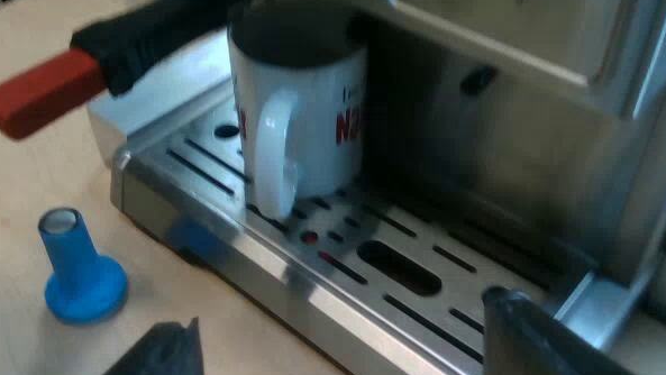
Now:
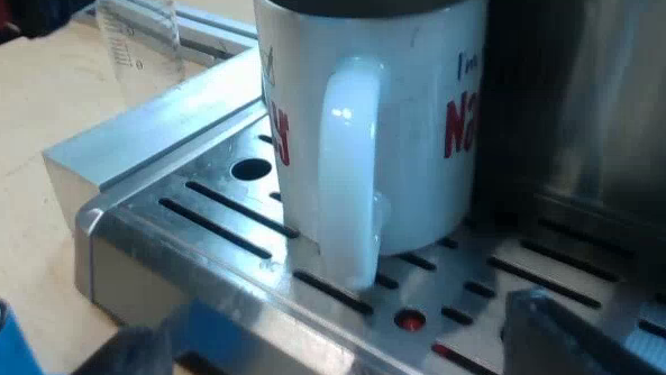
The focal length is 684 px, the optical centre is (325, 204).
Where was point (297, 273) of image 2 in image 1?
[248, 205]
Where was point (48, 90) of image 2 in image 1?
hidden
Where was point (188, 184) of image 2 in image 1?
[185, 140]
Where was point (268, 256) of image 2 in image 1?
[232, 193]
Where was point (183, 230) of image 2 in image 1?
[181, 172]
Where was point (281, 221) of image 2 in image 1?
[242, 171]
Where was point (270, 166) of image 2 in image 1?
[237, 132]
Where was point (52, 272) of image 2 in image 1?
[91, 188]
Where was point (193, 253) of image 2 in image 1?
[187, 188]
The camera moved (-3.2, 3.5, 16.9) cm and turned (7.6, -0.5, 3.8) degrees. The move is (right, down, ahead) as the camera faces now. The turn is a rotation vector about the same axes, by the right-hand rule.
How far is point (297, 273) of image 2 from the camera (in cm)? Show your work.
Match in image 1: (248, 205)
Lens distortion: small
Without the rotation = (248, 205) rotated by (-7.6, 0.5, -3.8) degrees = (257, 301)
Parallax in x = 257 − 297 = -40 px
Pixels from centre = 257 − 325 = -68 px
Depth = (focal length × move right − pixels from centre × move ahead) / parallax = (684 × (-3.2) − (-68) × 16.9) / (-40) = (-2188.8 − (-1149.2)) / (-40) = -1039.6 / (-40) = 26.0 cm
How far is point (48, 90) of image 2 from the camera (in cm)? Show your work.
Match in image 1: hidden, so can't triangulate
Depth by eye ≈ 52.6 cm
